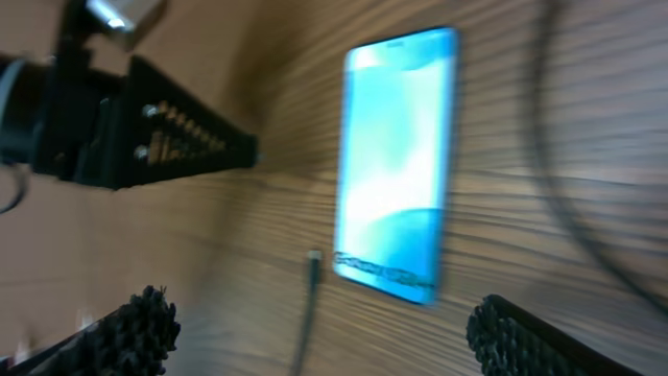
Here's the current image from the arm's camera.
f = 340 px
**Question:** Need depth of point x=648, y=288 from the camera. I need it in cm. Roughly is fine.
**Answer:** 13 cm

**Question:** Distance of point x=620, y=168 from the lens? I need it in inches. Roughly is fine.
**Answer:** 5 in

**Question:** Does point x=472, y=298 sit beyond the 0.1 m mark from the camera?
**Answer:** Yes

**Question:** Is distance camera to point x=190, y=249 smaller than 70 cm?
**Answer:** Yes

